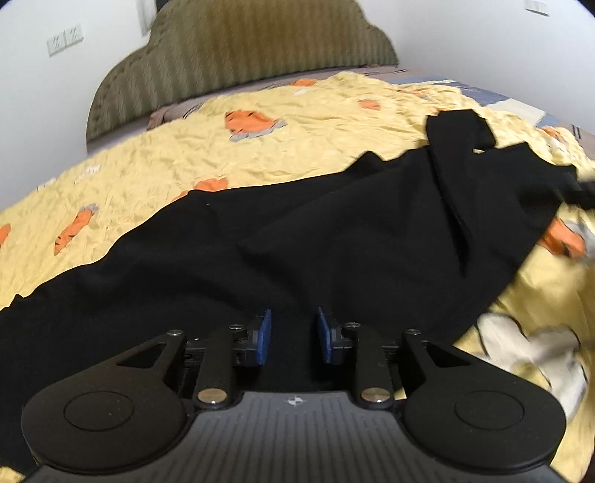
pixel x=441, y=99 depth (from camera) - 56.5 centimetres.
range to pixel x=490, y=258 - 16.9 centimetres.
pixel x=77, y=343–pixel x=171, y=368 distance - 12.9 centimetres.
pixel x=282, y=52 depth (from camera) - 124.6 centimetres.
